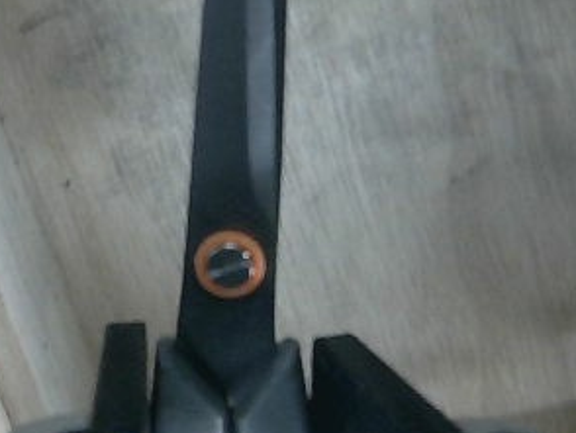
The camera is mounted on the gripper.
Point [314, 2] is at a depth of 22 cm.
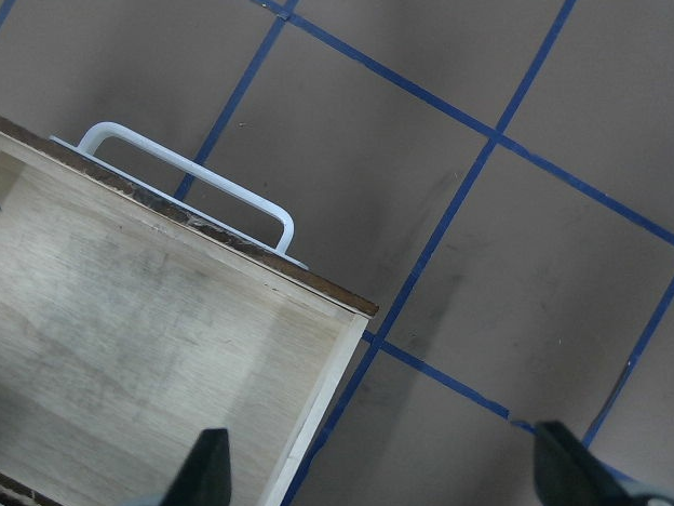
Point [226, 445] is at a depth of 14 cm.
